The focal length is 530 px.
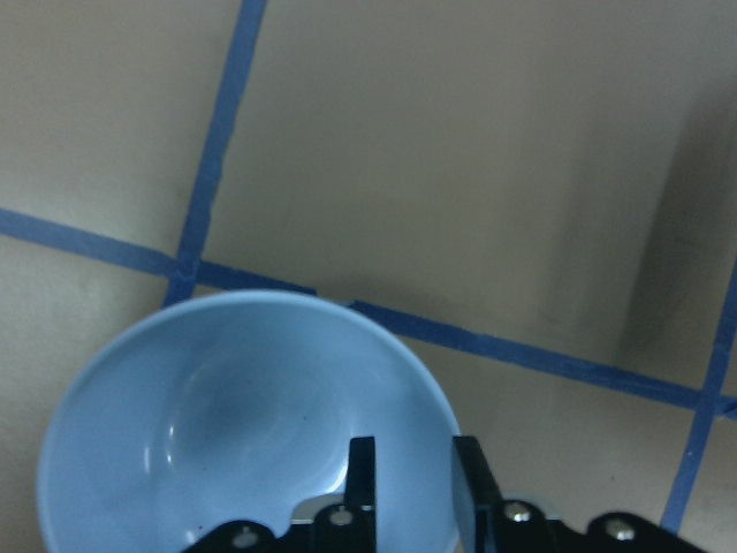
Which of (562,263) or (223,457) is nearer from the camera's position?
(223,457)

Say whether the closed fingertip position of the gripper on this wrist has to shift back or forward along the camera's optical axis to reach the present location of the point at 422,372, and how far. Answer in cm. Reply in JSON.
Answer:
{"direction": "forward", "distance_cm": 4.1}

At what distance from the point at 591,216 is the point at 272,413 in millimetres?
162

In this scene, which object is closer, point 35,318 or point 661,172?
point 35,318

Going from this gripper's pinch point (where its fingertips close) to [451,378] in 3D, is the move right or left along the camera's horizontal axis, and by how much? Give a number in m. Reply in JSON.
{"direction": "right", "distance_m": 0.023}

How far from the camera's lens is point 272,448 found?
0.22 meters

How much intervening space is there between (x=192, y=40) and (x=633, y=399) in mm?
247

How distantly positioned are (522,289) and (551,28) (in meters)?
0.11

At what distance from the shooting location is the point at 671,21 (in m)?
0.24

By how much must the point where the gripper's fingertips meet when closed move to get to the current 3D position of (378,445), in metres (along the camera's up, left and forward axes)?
(-0.011, 0.010, 0.059)

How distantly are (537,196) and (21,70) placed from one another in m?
0.22

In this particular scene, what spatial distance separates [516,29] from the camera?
0.23m

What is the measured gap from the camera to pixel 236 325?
204 mm

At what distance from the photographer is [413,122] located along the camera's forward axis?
226mm

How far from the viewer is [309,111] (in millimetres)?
221

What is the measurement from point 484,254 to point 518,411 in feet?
0.24

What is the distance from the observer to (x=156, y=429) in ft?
0.66

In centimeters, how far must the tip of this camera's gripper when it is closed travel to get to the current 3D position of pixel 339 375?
6.4

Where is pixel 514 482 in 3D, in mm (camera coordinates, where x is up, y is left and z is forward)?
(-92, -64, 241)

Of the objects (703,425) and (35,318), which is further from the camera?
(703,425)

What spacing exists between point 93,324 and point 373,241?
11.9 centimetres

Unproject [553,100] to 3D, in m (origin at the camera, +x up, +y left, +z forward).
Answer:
(0.078, -0.079, 0.233)

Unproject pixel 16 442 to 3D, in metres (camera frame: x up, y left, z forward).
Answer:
(-0.066, 0.144, 0.215)

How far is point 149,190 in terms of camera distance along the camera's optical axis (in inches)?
8.48

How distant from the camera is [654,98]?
238 mm
